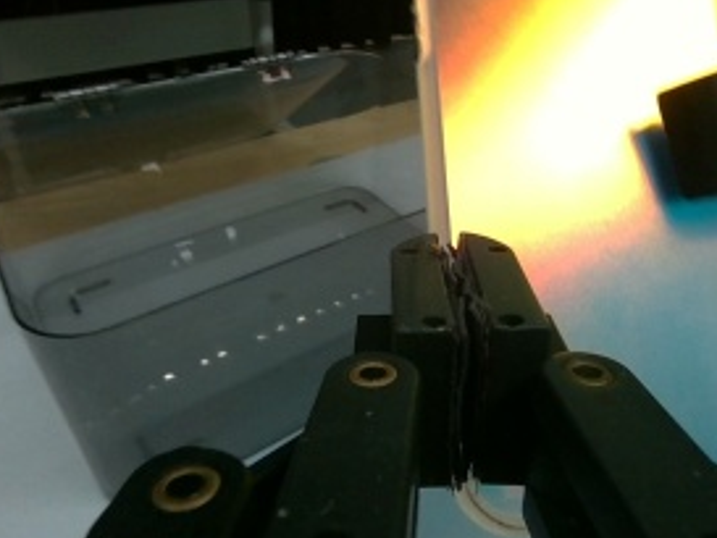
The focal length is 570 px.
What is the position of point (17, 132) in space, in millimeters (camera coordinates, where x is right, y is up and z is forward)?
(-162, 65, 281)

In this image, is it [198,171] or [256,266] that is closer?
[256,266]

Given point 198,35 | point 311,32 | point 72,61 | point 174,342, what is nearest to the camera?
point 174,342

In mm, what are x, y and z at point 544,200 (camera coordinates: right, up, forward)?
(39, 14, 118)

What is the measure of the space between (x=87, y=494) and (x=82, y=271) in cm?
14.8

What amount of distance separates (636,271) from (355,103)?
30.1 cm

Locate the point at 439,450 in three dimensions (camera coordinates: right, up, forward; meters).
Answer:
(0.011, -0.025, 0.077)

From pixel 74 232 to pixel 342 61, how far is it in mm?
200

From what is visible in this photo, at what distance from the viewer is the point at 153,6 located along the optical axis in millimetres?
1577

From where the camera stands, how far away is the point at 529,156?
0.118 m

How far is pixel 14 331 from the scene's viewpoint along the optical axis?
11.87 inches

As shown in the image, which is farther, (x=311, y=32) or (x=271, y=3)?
(x=311, y=32)

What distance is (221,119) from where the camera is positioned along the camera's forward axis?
35.2 cm

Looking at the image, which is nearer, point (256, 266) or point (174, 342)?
point (174, 342)

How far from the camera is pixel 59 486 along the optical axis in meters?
0.236

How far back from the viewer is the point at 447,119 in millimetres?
118

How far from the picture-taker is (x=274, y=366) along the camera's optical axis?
22.5 cm

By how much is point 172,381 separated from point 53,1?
66.04 inches

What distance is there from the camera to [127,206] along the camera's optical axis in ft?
1.245

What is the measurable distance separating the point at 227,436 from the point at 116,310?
0.401 ft

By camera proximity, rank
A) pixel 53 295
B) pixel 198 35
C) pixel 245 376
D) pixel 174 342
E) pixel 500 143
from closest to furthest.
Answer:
pixel 500 143 → pixel 174 342 → pixel 245 376 → pixel 53 295 → pixel 198 35

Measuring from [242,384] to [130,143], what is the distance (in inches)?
6.82

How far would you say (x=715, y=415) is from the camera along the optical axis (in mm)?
131
